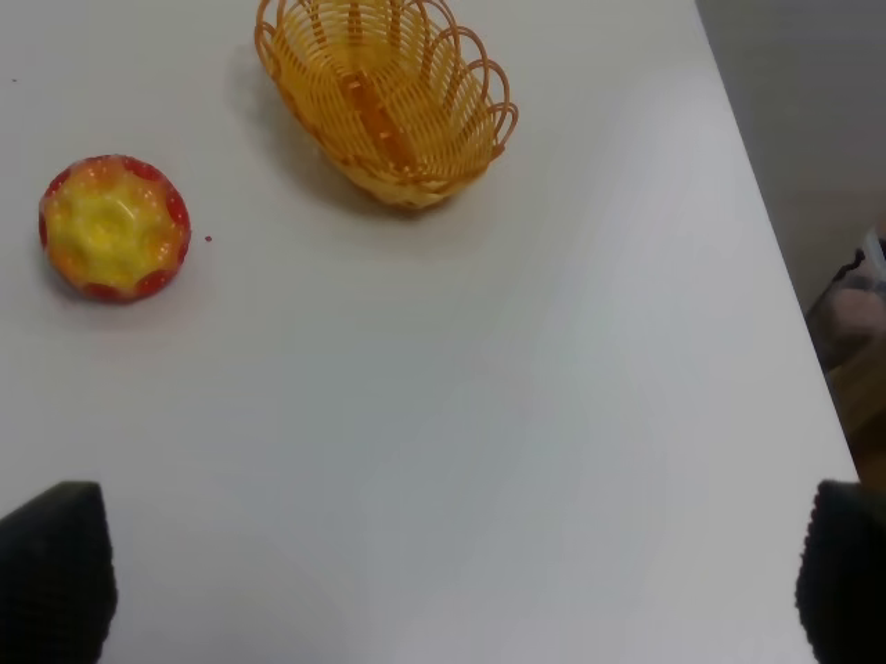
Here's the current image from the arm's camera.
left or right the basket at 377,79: left
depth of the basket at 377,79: 516mm
